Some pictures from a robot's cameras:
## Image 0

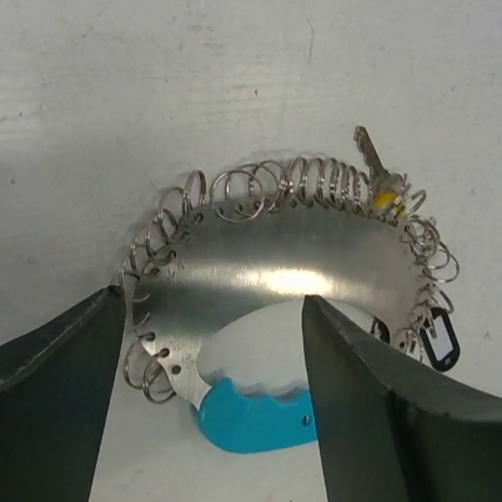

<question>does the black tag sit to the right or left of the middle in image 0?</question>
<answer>right</answer>
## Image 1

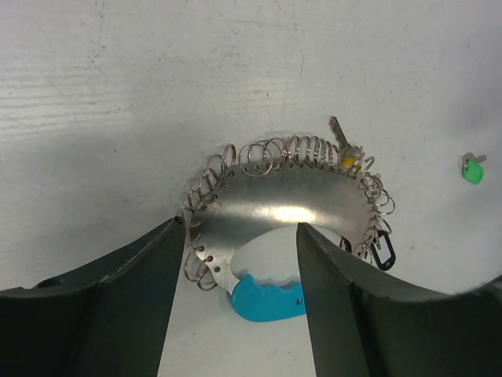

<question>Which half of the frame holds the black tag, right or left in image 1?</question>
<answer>right</answer>
